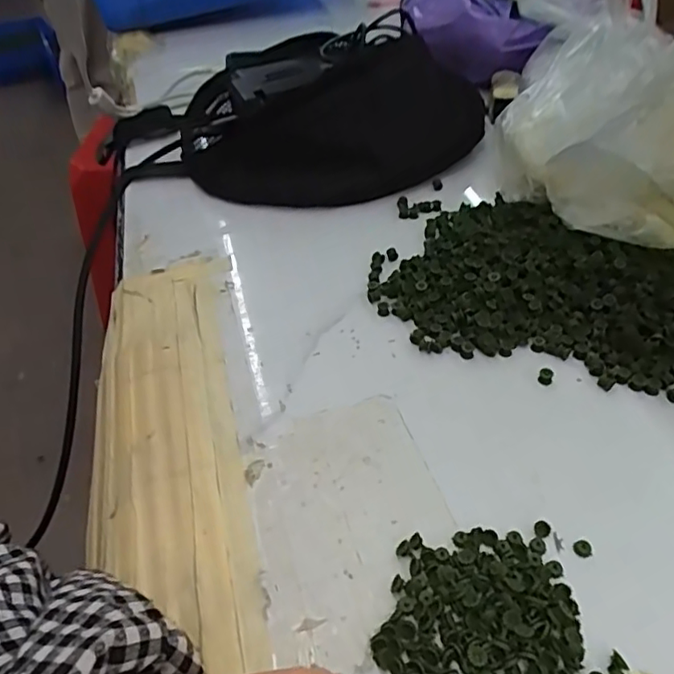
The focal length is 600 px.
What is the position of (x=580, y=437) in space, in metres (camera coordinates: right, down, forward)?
(0.122, 0.051, 0.302)

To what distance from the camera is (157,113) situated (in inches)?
22.36

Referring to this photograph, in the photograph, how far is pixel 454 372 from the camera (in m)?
0.34

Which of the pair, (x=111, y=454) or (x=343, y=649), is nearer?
(x=343, y=649)

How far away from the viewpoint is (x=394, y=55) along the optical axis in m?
0.47

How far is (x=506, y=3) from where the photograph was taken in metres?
0.55

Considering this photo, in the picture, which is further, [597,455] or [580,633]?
[597,455]

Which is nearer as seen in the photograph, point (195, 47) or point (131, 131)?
point (131, 131)

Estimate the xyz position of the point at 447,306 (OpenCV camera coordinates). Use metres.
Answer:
(0.066, -0.019, 0.359)

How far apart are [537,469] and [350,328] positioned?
0.14m

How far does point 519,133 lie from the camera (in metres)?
0.42

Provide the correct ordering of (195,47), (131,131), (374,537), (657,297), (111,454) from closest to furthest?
(374,537), (111,454), (657,297), (131,131), (195,47)

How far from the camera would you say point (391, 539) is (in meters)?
0.27

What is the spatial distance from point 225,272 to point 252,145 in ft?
0.39

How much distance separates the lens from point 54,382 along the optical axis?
5.339ft

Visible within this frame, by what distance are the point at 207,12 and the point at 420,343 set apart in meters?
0.63

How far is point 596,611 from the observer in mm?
238

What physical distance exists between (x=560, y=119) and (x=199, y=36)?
551 millimetres

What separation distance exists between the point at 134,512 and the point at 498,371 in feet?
0.67

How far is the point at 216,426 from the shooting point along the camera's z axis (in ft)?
1.02

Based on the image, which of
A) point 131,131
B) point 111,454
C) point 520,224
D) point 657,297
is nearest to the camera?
point 111,454

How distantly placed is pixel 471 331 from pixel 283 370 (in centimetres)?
11.0

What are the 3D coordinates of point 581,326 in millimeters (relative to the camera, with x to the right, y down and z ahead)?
(140, -6, 344)
